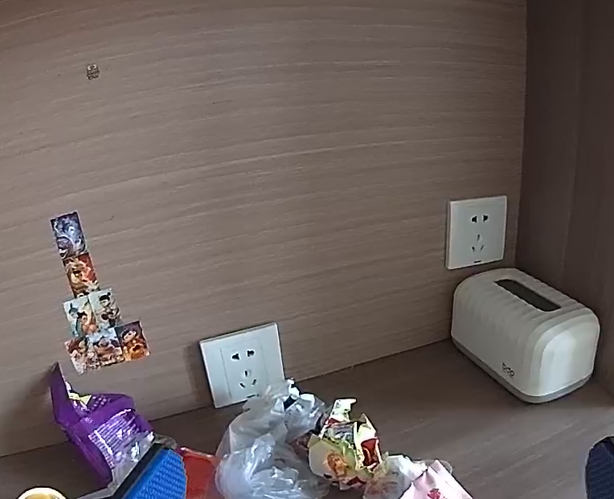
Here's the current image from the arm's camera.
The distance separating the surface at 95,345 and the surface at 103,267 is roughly 83mm.
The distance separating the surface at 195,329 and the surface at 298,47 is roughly 300mm.
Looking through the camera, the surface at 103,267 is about 455mm away.
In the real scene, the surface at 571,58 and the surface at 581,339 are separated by 313mm, point to point.
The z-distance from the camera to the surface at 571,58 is 462mm.
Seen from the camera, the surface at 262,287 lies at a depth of 516mm.
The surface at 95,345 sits 472mm from the camera.
